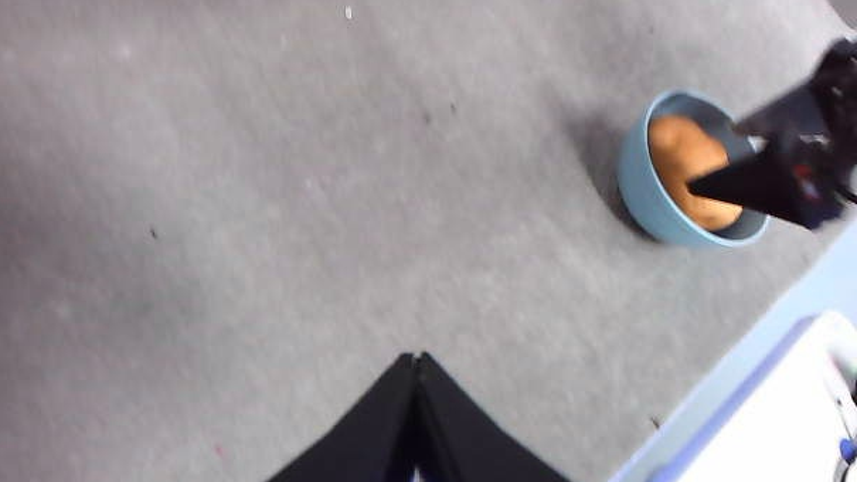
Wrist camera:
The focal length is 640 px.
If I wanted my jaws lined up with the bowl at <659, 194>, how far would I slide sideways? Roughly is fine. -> About 16 centimeters right, I think.
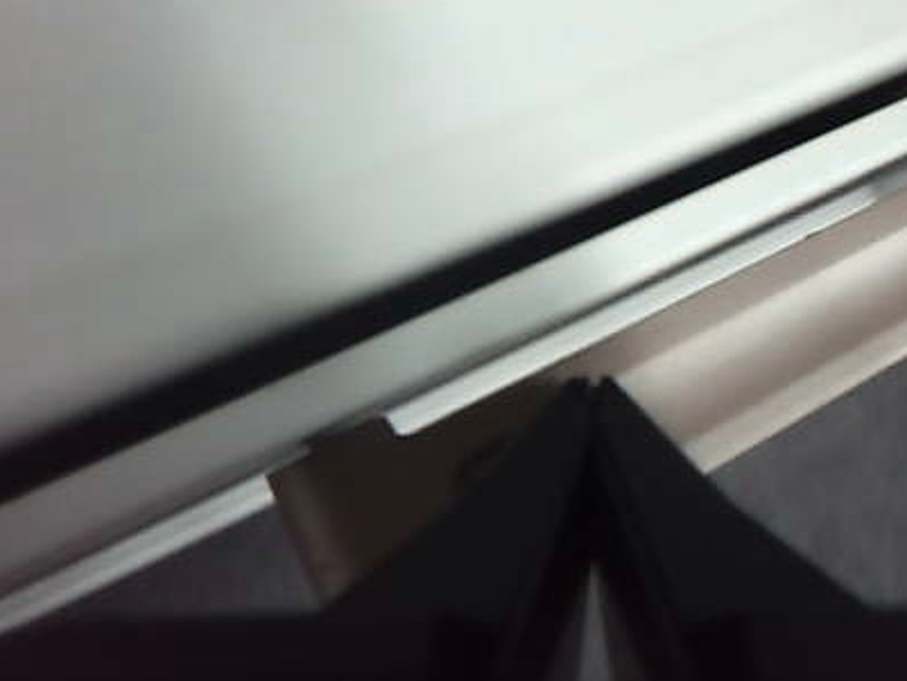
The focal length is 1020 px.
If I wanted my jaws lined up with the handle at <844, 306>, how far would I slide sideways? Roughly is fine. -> About 3 centimeters right, I think.
